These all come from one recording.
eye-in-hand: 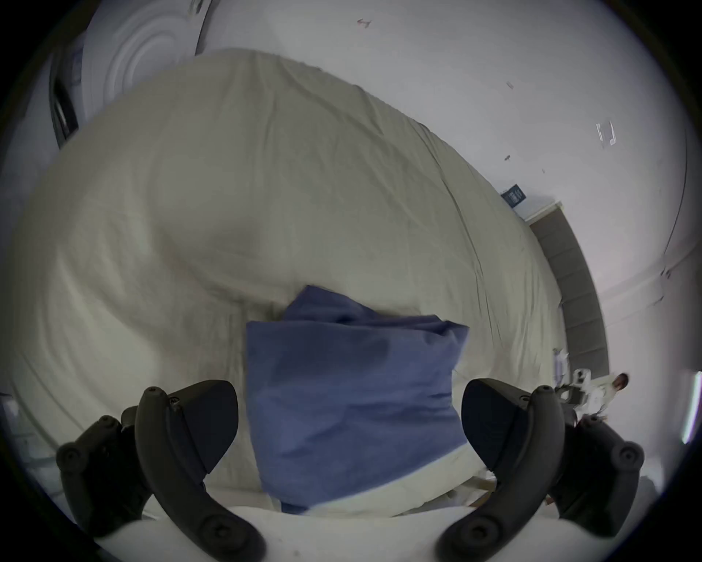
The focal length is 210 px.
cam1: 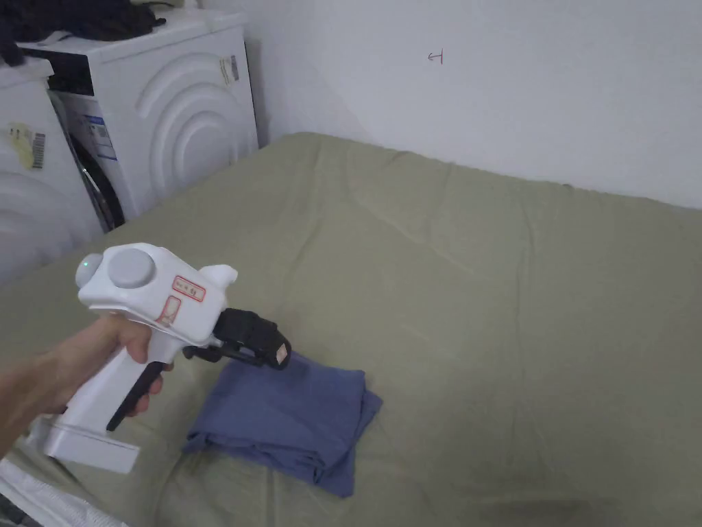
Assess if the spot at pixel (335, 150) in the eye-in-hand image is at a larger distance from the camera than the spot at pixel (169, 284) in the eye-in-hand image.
Yep

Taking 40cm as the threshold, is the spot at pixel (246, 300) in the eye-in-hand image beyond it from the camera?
Nope

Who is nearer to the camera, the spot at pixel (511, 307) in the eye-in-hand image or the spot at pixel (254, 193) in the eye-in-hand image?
The spot at pixel (254, 193) in the eye-in-hand image

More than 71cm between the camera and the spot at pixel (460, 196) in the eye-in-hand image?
Nope

